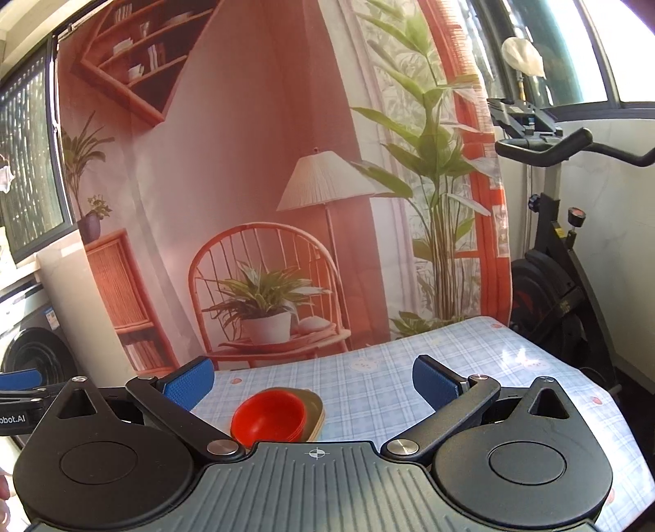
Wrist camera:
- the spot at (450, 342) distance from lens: 0.606 metres.
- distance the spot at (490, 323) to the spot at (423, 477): 0.703 metres.
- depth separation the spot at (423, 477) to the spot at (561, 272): 0.582 metres.
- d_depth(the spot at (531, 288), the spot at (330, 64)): 0.189 metres.
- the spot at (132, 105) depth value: 0.608 metres.
